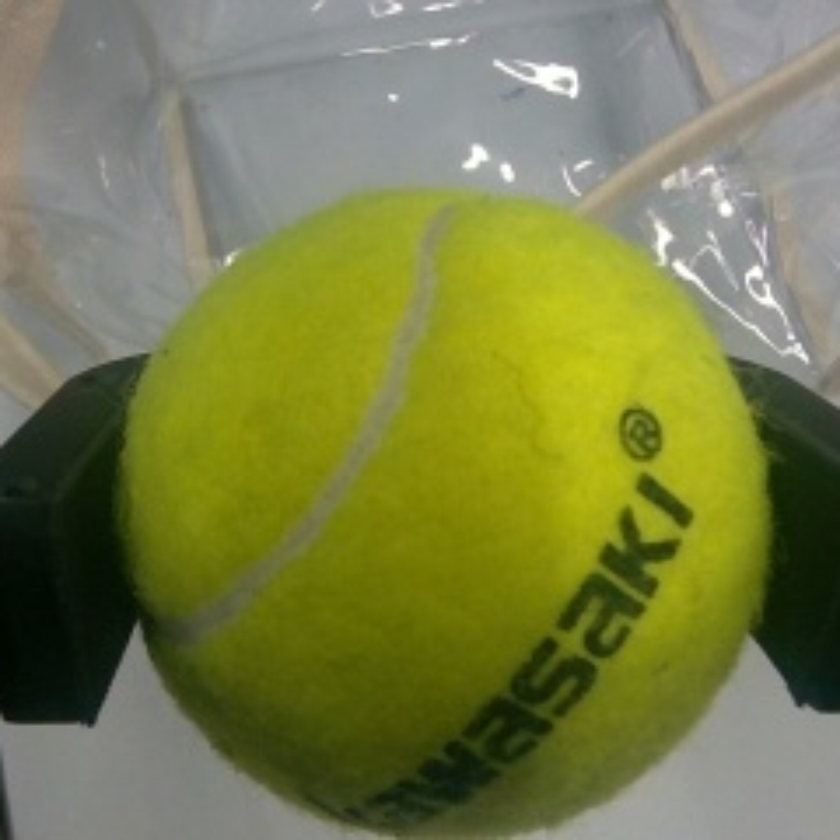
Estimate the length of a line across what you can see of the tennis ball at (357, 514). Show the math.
Actual span ≈ 6.3 cm
Edges: (120, 514), (764, 514)
Apparent span = 764 - 120 = 644 px
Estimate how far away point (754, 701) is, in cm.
27.7
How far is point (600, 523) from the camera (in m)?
0.06
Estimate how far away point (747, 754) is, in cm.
27.2
